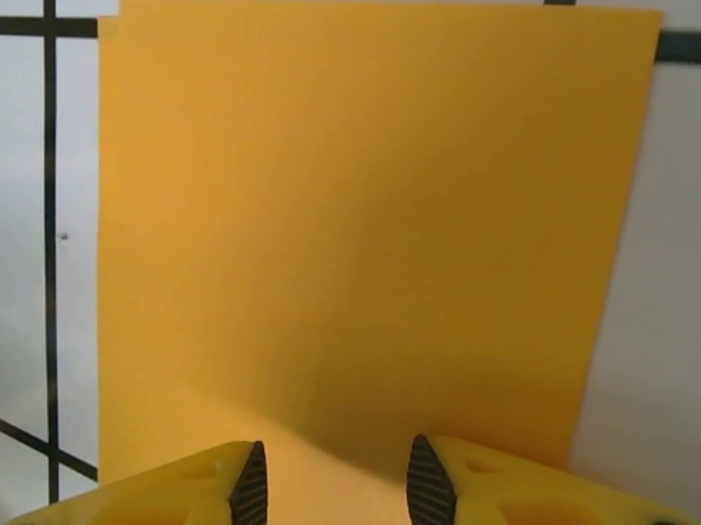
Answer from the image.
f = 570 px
**Question:** am i right that the surface at 370,464 is further from camera than the surface at 10,12
Answer in JSON.
**Answer:** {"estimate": false}

**Question:** the surface at 350,250 further than 6 centimeters from cam
Answer in JSON.
**Answer:** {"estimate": true}

**Question:** Between the surface at 443,467 and the surface at 14,2, which is further from where the shot was taken? Answer in JSON.
**Answer:** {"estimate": "surface at 14,2"}

**Question:** Distance of the surface at 251,277 from the lens? I need it in cm. Answer in JSON.
**Answer:** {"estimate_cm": 10.2}

